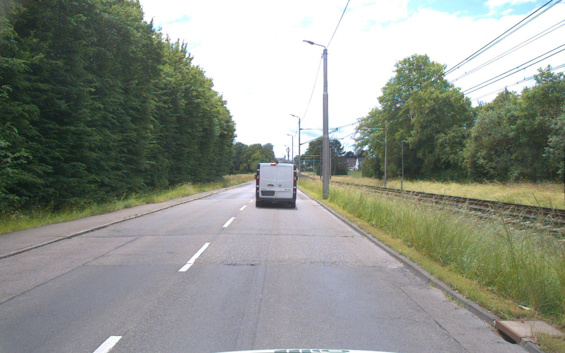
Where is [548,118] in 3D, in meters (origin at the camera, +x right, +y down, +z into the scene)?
(24.38, -4.94, 44.42)

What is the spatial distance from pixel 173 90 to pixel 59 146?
63.8ft

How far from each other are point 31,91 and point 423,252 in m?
16.0

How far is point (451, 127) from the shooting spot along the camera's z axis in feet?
197

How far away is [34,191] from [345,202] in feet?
41.2

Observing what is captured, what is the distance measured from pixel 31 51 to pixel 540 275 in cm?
1779

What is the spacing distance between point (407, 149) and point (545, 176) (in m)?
27.6

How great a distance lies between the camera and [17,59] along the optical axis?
16.6 meters

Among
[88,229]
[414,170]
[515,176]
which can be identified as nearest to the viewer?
[88,229]

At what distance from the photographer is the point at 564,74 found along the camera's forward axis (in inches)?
1648

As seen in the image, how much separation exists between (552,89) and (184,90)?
32935mm

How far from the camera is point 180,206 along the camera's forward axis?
2389cm

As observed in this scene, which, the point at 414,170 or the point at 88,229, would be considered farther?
the point at 414,170

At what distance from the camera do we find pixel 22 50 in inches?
678

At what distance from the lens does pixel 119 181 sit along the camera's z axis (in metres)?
27.2

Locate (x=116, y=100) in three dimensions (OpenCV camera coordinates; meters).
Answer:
(-9.10, -3.72, 25.27)

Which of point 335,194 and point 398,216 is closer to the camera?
point 398,216

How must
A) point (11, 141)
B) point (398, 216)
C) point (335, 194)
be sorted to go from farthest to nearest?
point (335, 194)
point (11, 141)
point (398, 216)

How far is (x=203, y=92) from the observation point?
167ft

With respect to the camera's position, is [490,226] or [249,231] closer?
[490,226]

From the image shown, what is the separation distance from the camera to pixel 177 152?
143ft

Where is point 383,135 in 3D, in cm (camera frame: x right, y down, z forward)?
(1494, -560, 7340)

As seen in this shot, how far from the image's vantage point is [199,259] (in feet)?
28.1
